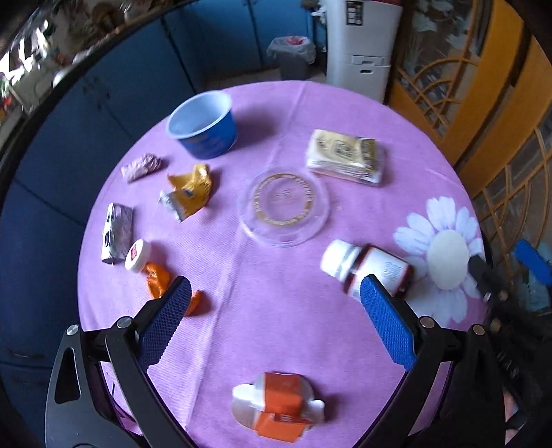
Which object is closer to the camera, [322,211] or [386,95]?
[322,211]

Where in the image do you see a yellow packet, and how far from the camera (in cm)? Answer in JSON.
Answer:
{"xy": [345, 160], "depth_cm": 19.4}

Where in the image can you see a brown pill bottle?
(369,271)

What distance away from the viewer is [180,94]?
3.132ft

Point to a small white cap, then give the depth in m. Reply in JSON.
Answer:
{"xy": [137, 255], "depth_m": 0.185}

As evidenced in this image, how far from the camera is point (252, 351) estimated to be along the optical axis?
6.17 inches

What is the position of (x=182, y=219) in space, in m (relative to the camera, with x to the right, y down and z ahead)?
(-0.092, -0.003, 0.196)

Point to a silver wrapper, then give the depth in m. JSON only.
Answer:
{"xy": [117, 231], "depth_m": 0.209}

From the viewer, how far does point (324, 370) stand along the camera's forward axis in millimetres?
142

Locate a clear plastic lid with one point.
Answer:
[283, 204]

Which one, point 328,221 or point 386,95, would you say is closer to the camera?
point 328,221

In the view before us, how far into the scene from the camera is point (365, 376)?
0.439 feet

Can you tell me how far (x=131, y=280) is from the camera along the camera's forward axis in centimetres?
19.8

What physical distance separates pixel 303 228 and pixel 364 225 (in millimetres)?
58

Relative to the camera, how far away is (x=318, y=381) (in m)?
0.139

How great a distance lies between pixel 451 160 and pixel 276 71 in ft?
4.348

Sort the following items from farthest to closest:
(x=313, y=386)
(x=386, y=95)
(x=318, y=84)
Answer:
1. (x=386, y=95)
2. (x=318, y=84)
3. (x=313, y=386)

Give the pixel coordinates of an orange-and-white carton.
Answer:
[279, 406]

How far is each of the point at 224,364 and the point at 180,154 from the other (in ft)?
0.841

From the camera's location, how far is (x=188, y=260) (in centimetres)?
19.8

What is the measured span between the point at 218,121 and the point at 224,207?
94 millimetres

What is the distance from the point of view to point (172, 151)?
0.266 metres

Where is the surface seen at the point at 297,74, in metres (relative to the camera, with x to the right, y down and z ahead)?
(0.144, -0.997, 1.170)
